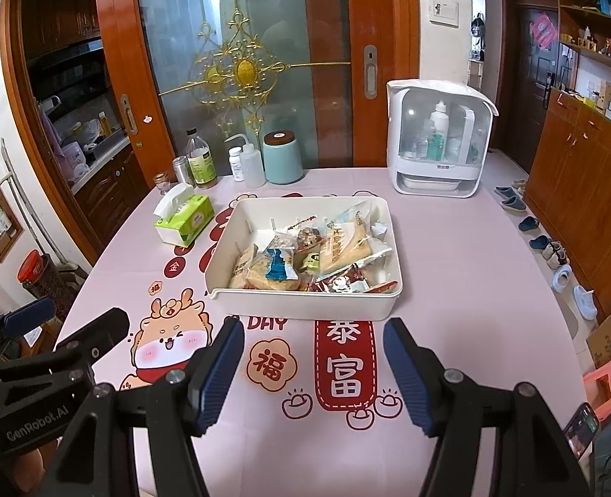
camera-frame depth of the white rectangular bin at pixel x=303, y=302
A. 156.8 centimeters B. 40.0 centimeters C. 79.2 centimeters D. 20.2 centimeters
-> B.
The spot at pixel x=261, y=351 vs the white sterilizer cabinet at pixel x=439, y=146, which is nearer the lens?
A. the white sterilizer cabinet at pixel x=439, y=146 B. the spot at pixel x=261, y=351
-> B.
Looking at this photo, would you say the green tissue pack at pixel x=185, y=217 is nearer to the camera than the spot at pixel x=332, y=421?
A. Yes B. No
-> B.
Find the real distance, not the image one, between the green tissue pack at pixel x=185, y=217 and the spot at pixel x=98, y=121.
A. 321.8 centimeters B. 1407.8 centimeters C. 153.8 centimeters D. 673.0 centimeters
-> C.
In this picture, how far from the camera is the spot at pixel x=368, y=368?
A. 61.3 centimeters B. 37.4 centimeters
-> B.
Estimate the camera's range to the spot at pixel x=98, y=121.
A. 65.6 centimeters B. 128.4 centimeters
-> B.
